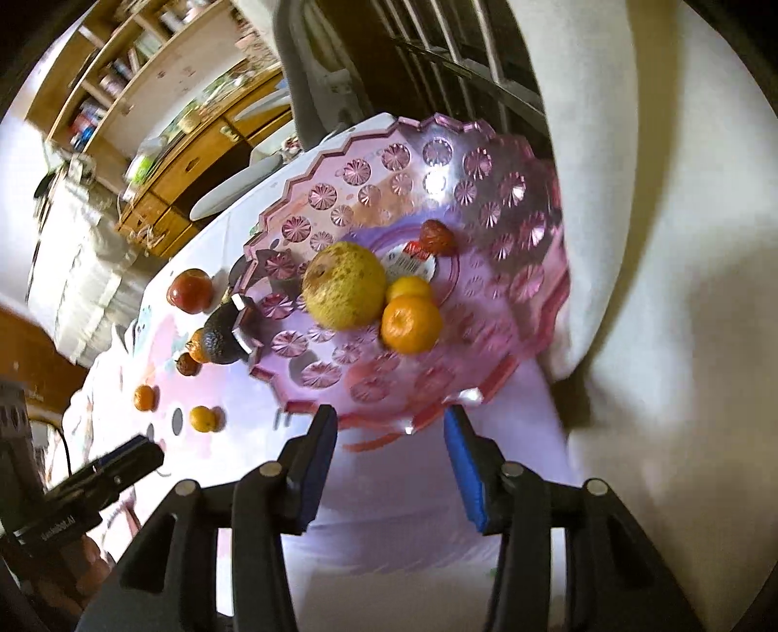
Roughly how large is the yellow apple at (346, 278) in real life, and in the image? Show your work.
Actual size ≈ 6.8 cm
Edge pixels: (333, 331), (355, 243)
Size in pixels = √((355 - 333)² + (331 - 243)²) = 91 px
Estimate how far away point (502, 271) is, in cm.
20.4
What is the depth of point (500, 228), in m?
0.211
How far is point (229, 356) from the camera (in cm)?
27.1
